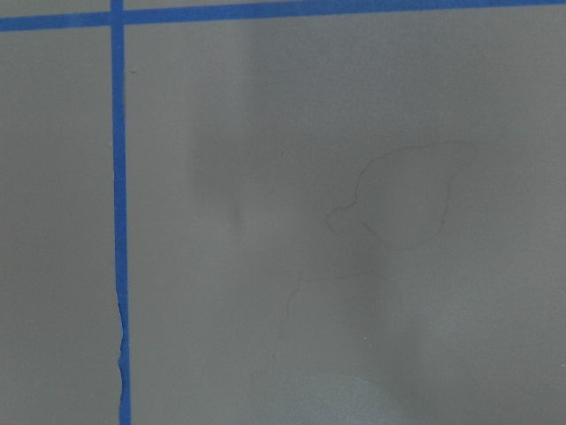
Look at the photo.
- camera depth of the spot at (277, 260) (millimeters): 294
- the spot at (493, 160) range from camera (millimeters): 267
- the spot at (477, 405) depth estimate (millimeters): 284
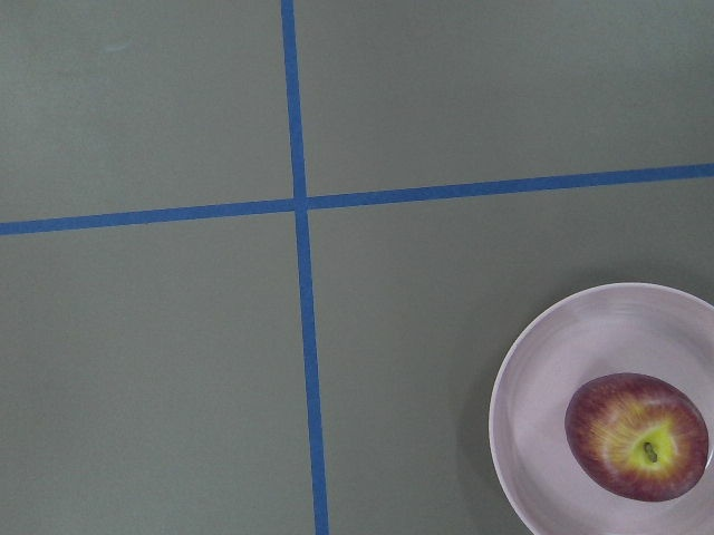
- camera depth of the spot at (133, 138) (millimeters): 417
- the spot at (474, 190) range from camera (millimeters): 399
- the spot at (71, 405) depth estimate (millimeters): 403
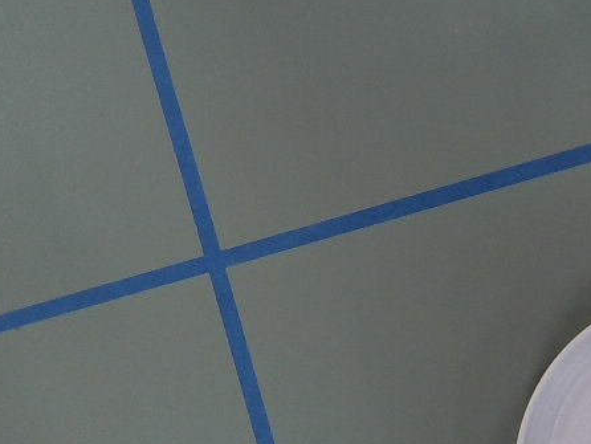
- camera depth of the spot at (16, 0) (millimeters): 383
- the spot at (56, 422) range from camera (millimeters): 368
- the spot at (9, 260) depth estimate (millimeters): 376
